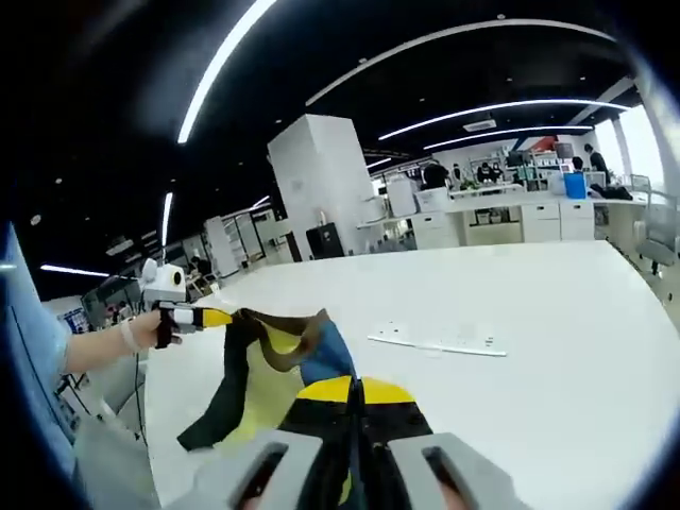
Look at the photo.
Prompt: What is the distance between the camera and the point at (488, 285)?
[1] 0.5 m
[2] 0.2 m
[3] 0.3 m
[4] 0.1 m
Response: 1

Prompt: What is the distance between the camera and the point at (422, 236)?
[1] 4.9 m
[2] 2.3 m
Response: 2

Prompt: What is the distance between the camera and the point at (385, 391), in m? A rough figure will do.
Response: 0.1 m.

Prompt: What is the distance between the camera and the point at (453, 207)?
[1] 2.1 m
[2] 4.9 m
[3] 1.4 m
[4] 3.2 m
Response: 1

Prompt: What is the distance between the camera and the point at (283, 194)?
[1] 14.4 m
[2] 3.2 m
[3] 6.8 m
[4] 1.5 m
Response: 2

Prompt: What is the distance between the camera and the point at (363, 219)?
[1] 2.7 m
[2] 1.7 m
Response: 1

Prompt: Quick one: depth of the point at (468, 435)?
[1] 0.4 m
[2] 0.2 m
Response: 2

